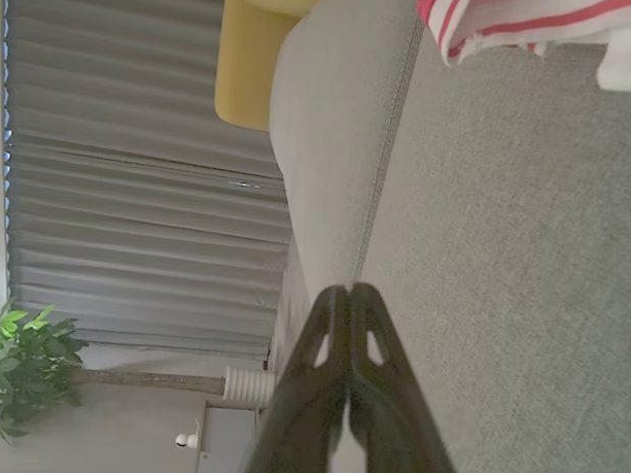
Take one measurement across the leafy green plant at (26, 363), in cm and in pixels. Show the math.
True size: about 71.9 cm
Edges: (23, 434), (28, 318)
Size in pixels = sqrt((28 - 23)^2 + (434 - 318)^2) = 116 px
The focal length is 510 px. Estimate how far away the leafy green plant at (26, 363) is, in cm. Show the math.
Distance from the camera = focal length * true size / size in pixels = 510 * 71.9 / 116 = 316.1 cm
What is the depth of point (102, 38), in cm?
325.0
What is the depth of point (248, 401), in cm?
333.7
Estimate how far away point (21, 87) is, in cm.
328.5
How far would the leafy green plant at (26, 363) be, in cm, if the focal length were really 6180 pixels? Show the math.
Distance from the camera = focal length * true size / size in pixels = 6180 * 71.9 / 116 = 3830.5 cm
